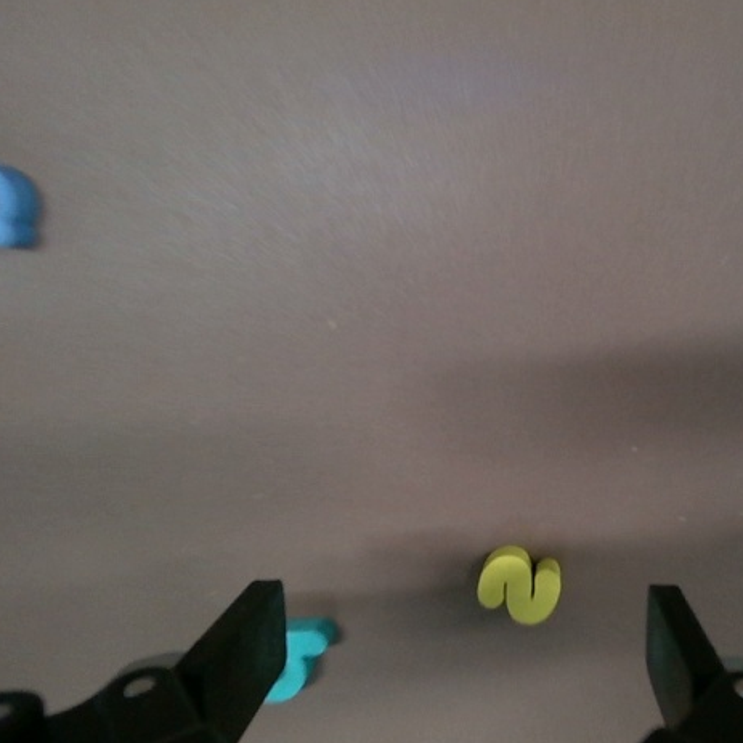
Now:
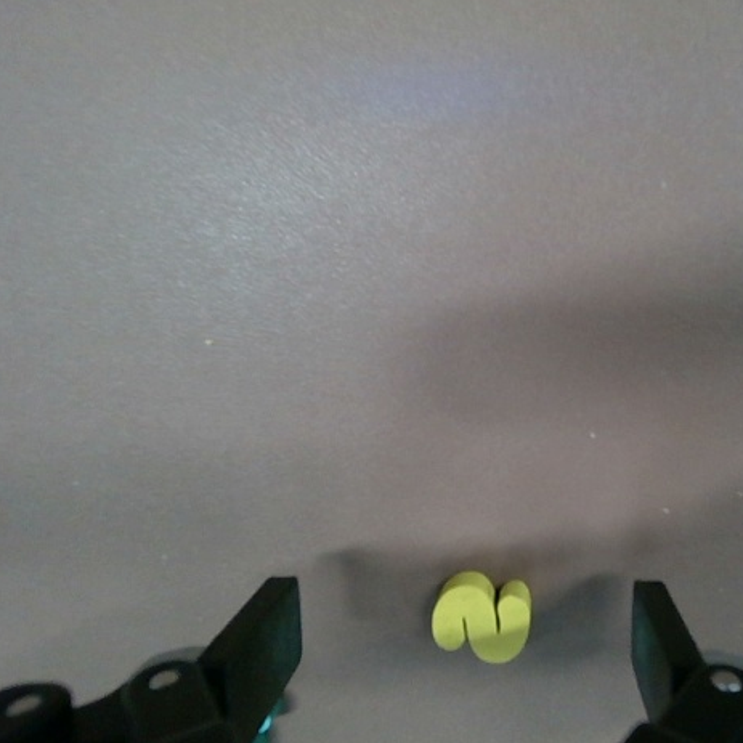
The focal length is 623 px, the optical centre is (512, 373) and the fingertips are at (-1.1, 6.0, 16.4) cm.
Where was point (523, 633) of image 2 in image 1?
[553, 601]
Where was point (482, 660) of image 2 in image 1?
[514, 620]
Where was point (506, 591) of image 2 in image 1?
[542, 565]
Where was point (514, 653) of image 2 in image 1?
[542, 618]
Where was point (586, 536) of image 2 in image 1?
[613, 529]
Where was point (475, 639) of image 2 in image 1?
[512, 601]
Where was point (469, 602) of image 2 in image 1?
[511, 569]
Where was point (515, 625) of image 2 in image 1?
[547, 594]
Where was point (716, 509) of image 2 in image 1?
[724, 524]
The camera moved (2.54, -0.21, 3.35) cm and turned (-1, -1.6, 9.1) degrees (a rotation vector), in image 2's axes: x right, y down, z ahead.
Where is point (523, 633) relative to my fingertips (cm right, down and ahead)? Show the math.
Match in image 1: (553, 601)
Lens distortion: small
Corrected for the turn = (553, 601) rotated by (1, 1.6, -9.1) degrees = (605, 579)
Shift in x = 605 - 523 = 82 px
Pixels from centre = 605 - 512 = 93 px
Depth = (focal length * move right - pixels from centre * move ahead) / shift = (623 * 2.54 - 93 * 3.35) / 82 = (1582.42 - 311.55) / 82 = 1270.87 / 82 = 15.5 cm
Right of the camera = (x - centre x) * depth / focal length = (523 - 512) * 15.5 / 623 = 0.3 cm
Down from the camera = (y - centre y) * depth / focal length = (633 - 373) * 15.5 / 623 = 6.5 cm
Offset = (right, down, depth) - fingertips = (0.3, 6.5, 15.5) - (-1.1, 6.0, 16.4) = (1.4, 0.5, -0.9) cm
If I closed now, would that point be between the fingertips? yes
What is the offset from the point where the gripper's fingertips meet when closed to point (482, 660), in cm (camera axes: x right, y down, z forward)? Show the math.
Match in image 1: (514, 620)
Lens distortion: small
Corrected for the turn = (514, 620) rotated by (1, 1.6, -9.1) degrees = (569, 603)
Shift in x = 569 - 482 = 87 px
Pixels from centre = 569 - 512 = 57 px
Depth = (focal length * move right - pixels from centre * move ahead) / shift = (623 * 2.54 - 57 * 3.35) / 87 = (1582.42 - 190.95) / 87 = 1391.47 / 87 = 16.0 cm
Right of the camera = (x - centre x) * depth / focal length = (482 - 512) * 16.0 / 623 = -0.8 cm
Down from the camera = (y - centre y) * depth / focal length = (660 - 373) * 16.0 / 623 = 7.4 cm
Offset = (right, down, depth) - fingertips = (-0.8, 7.4, 16.0) - (-1.1, 6.0, 16.4) = (0.3, 1.4, -0.4) cm
If I closed now, would that point be between the fingertips? maybe
